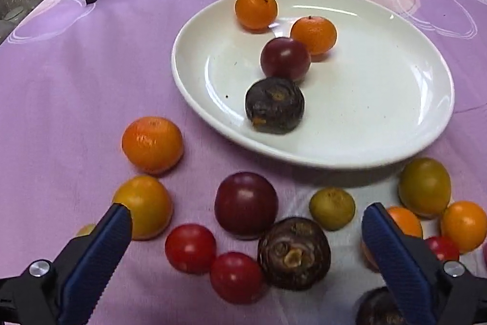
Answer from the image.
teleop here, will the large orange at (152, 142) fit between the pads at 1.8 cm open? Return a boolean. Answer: False
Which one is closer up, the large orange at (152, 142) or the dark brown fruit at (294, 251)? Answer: dark brown fruit
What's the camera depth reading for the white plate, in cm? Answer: 24.3
